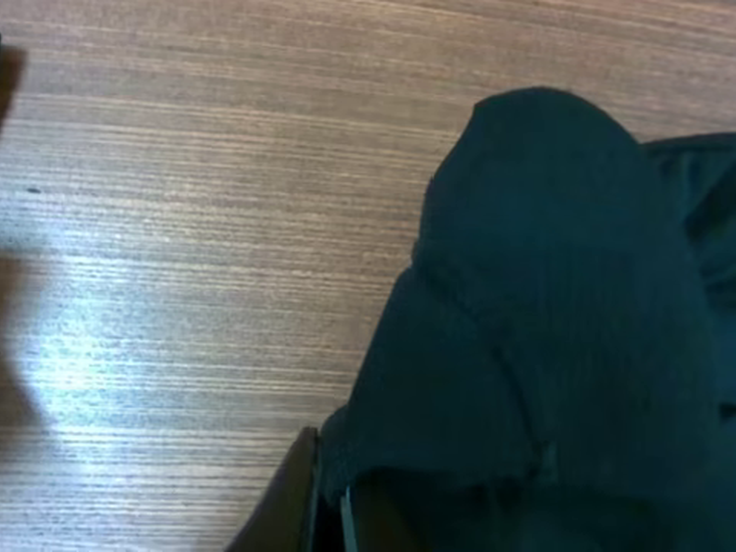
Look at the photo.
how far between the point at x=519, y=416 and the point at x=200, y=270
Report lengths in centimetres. I get 14.5 cm.
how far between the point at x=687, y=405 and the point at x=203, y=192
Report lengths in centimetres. I get 22.5 cm.
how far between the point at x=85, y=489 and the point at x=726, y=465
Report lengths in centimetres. I get 26.1 cm.
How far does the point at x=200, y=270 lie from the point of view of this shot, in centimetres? Around 20.4 cm.
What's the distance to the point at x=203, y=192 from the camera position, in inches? Approximately 8.3 in.
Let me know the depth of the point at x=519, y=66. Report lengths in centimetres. Around 24.6 cm.
